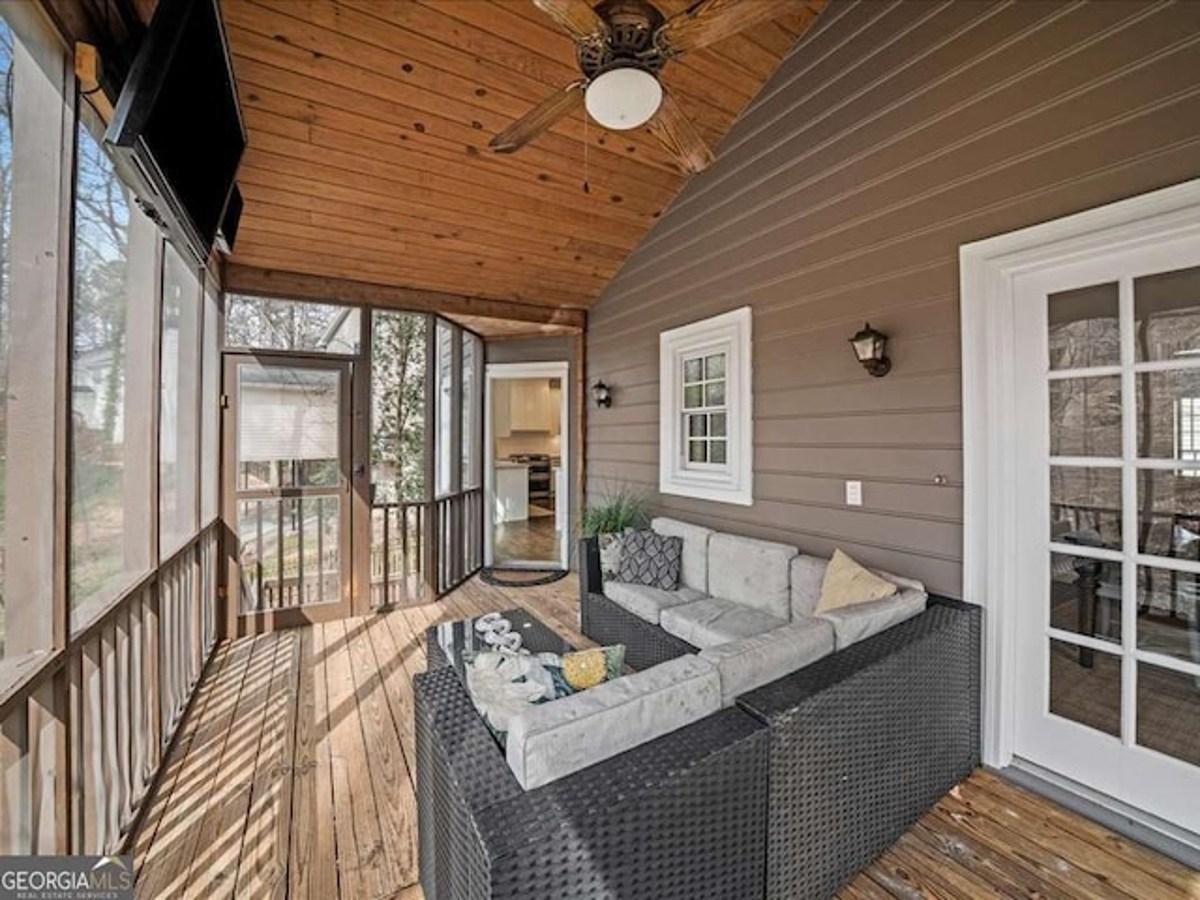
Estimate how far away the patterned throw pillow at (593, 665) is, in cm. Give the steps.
Endpoints: (561, 674), (624, 662)
Physical span ≈ 20.9 cm
Span in the image = √((624 − 561)² + (674 − 662)²) = 64 px
Focal length ≈ 520 px
Distance from the camera = focal length × physical span ÷ span in the image = 520 × 20.9 ÷ 64 = 169.8 cm
